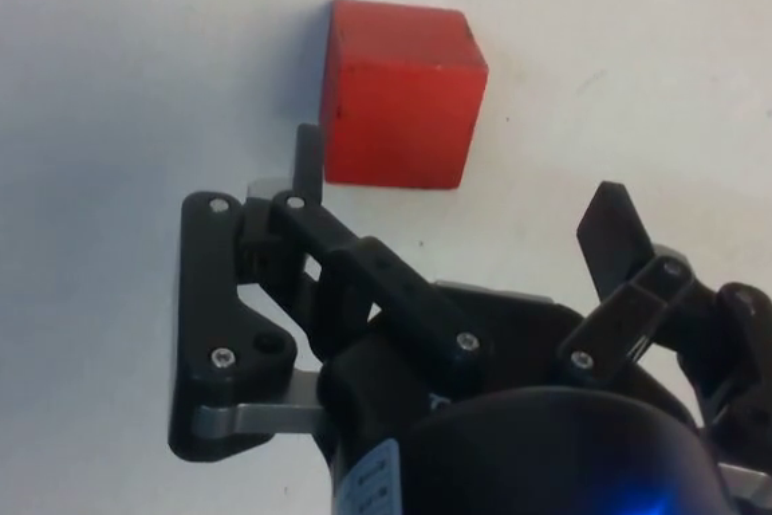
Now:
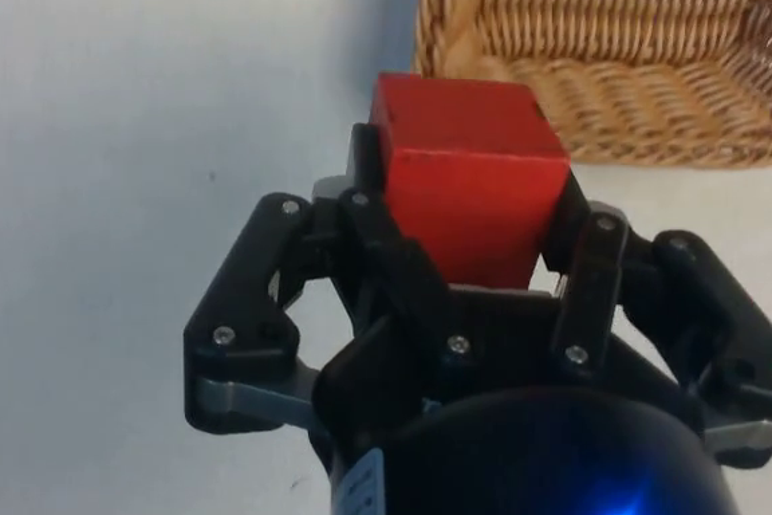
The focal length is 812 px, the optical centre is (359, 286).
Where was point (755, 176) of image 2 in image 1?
out of view
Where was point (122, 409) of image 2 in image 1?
[107, 192]
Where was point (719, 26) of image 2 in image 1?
out of view
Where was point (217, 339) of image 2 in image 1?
moved
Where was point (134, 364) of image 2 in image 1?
[139, 125]
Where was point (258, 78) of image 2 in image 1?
out of view
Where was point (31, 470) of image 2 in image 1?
out of view
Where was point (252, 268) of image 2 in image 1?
moved
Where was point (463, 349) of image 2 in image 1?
moved
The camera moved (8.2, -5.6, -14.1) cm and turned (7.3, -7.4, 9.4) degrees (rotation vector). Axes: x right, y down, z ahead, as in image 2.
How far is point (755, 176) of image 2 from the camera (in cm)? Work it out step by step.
In image 1: out of view, so can't triangulate
Estimated depth: about 44.5 cm
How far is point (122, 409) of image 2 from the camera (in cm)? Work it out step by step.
In image 1: (107, 192)
Lens distortion: small
Without the rotation = (107, 192) rotated by (-7.3, 7.4, -9.4) degrees = (215, 329)
Parallax in x = 215 - 122 = 93 px
Pixels from centre = 215 - 359 = -144 px
Depth = (focal length * move right - pixels from centre * move ahead) / parallax = (812 * 8.2 - (-144) * (-14.1)) / 93 = (6658.4 - 2030.4) / 93 = 4628 / 93 = 49.8 cm
